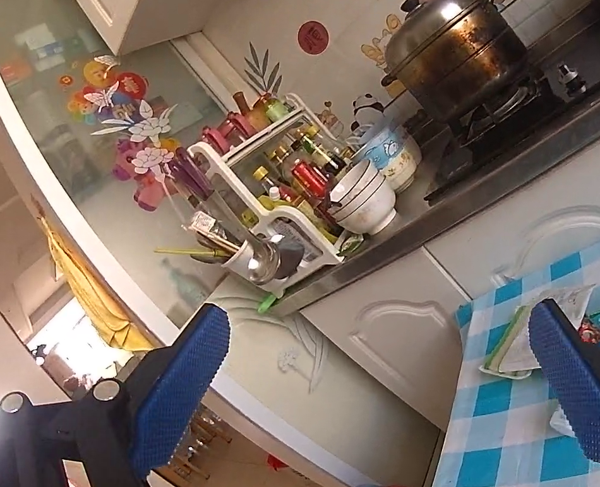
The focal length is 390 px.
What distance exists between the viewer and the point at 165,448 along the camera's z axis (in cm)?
8.0

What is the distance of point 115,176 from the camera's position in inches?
35.54

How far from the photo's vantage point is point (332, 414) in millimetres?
983

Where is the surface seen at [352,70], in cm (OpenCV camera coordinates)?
(14.1, -50.8, 106.2)

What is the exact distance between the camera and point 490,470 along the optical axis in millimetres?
363

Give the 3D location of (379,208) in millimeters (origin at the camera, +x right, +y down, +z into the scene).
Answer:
(146, -64, 702)

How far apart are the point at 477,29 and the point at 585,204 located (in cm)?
35.9

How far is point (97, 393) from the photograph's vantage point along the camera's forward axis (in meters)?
0.08

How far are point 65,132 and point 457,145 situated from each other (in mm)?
962

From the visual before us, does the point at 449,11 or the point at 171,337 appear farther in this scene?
the point at 171,337

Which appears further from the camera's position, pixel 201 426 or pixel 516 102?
pixel 201 426

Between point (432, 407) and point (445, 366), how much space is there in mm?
216

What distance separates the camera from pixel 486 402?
457 millimetres

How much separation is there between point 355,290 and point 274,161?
0.36m

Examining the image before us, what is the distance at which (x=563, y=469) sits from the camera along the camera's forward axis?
28.6cm

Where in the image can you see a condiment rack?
[280, 186]

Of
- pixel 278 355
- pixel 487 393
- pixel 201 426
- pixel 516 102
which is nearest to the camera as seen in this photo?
pixel 487 393

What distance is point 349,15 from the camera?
961 millimetres
